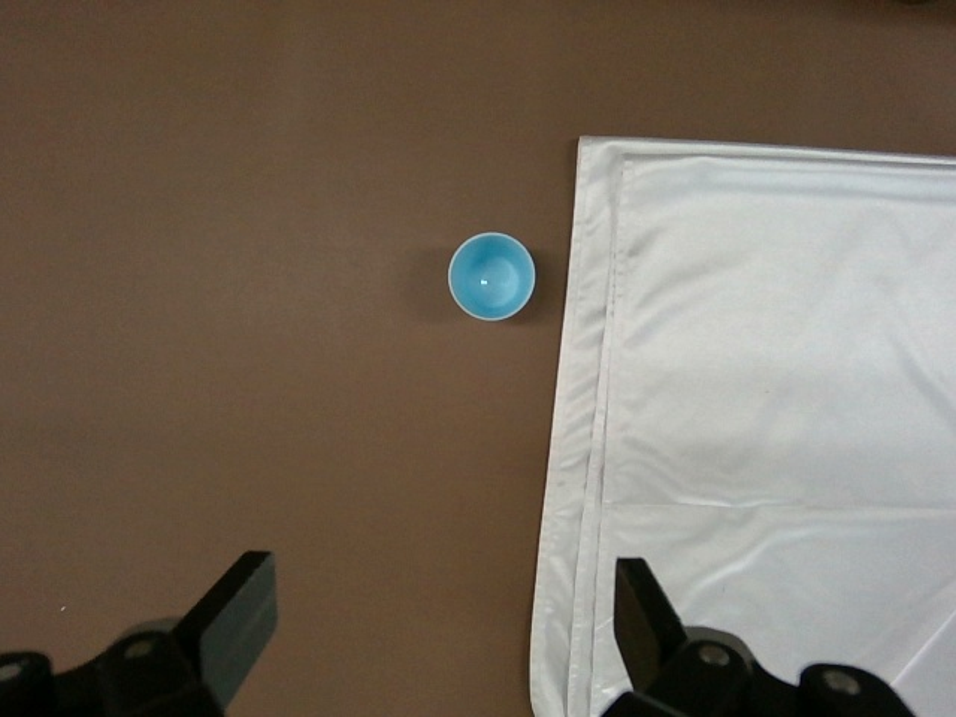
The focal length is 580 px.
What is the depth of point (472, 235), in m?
0.590
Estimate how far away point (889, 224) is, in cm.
57.2
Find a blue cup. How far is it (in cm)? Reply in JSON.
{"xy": [493, 268], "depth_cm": 59.0}
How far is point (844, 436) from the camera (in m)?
0.591
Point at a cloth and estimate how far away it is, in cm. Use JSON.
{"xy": [755, 429], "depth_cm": 59.3}
